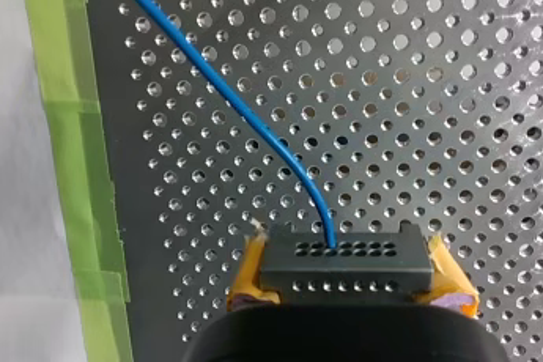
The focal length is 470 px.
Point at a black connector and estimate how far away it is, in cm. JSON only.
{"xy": [347, 257], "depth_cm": 11.6}
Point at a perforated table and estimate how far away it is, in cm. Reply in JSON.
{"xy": [510, 142], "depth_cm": 30.0}
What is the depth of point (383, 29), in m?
0.29
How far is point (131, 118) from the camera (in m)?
0.32
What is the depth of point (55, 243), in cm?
35.7
